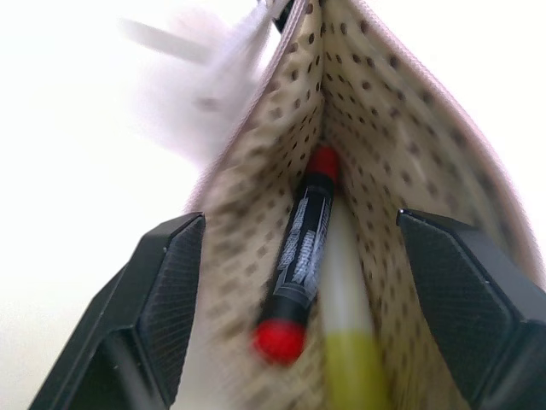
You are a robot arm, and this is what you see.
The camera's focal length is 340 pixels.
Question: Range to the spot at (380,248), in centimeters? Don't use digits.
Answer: fourteen centimetres

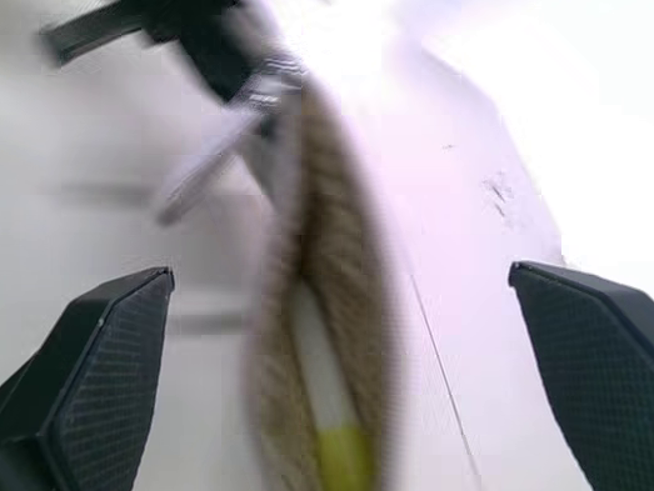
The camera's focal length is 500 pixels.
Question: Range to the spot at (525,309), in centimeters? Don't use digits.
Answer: ten centimetres

